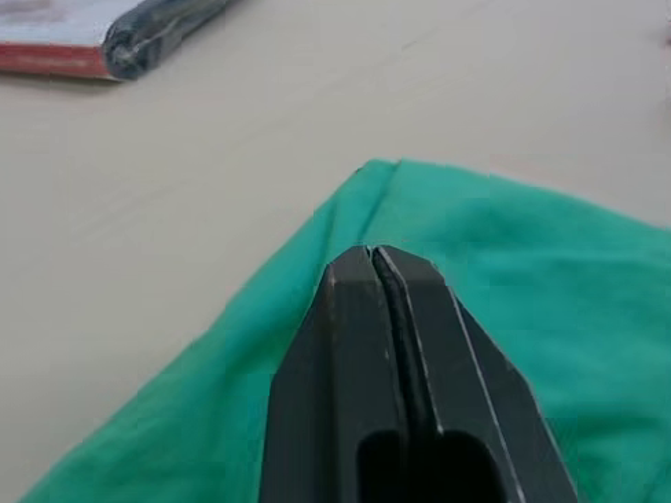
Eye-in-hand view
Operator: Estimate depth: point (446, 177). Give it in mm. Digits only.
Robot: 170
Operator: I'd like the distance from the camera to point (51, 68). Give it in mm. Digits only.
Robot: 316
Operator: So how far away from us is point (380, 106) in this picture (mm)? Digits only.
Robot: 295
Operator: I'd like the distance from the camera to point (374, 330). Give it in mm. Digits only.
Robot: 68
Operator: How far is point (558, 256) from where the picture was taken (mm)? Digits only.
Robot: 143
